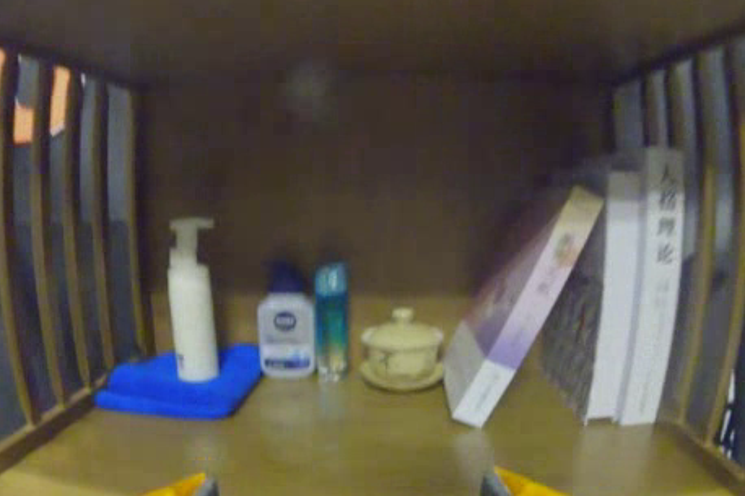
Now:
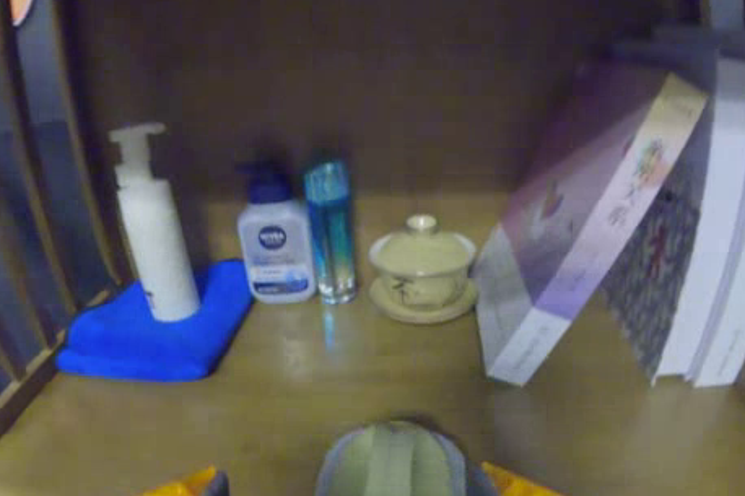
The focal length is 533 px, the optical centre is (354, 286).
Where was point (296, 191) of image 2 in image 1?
[307, 286]
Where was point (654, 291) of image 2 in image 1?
[578, 353]
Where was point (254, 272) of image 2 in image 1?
[266, 349]
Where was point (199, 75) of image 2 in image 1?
[239, 191]
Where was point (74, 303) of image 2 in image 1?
[113, 358]
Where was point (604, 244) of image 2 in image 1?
[534, 310]
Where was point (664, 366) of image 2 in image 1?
[593, 410]
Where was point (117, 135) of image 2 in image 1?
[175, 224]
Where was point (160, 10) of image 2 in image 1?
[215, 136]
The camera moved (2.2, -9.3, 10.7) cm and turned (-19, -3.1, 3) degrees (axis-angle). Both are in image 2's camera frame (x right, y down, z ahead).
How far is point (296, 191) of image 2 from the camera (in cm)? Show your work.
Match in image 1: (307, 286)
Lens distortion: too large to triangulate
Depth ≈ 45.1 cm
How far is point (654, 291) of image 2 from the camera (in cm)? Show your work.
Match in image 1: (578, 353)
Lens distortion: too large to triangulate
Depth ≈ 32.7 cm
